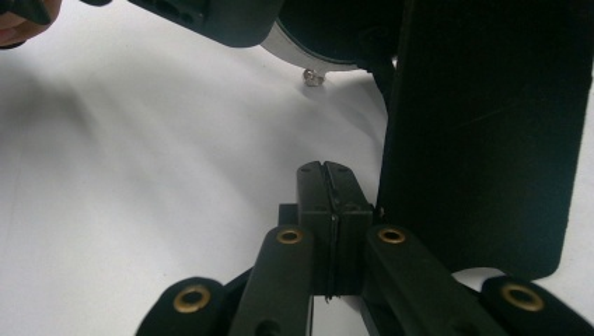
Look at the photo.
Does the spot at (238, 105) or the spot at (348, 213) sit farther from the camera?
Answer: The spot at (238, 105)
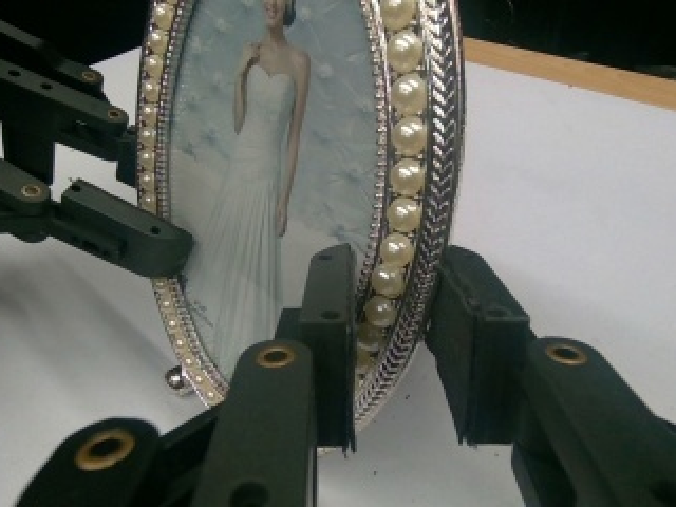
Does the white dress @ (256, 201) or the spot at (81, 282) sit farther from the camera?
Answer: The spot at (81, 282)
